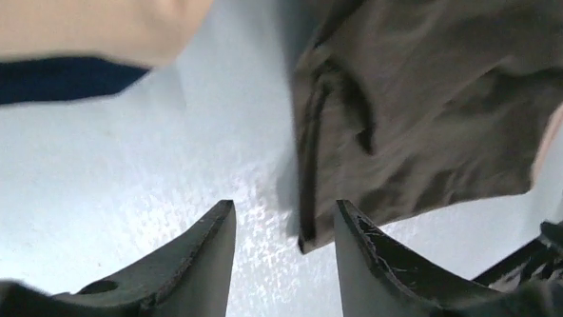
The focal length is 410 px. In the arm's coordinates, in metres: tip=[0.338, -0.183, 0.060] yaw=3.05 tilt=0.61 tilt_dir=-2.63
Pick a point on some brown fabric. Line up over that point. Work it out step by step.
Brown fabric: pixel (435, 79)
Spot straight below the gripper: (234, 154)
Offset right in the picture: about 0.077 m
Offset up in the picture: about 0.032 m
Picture right, in the arm's axes = (cos(yaw), sin(yaw)) = (cos(3.05), sin(3.05)) = (-0.996, 0.091)
Picture up, in the arm's axes = (-sin(yaw), cos(yaw)) = (-0.091, -0.996)
Move = offset right * picture right + offset up * picture up = 0.077 * (-0.996, 0.091) + 0.032 * (-0.091, -0.996) = (-0.080, -0.025) m
Target = tip + move = (0.338, -0.183) + (-0.080, -0.025) = (0.258, -0.208) m
Length of the move = sqrt((-0.080)^2 + (-0.025)^2) = 0.084 m
Lined up before the move (within 0.02 m)? 0.084 >= 0.02, so no
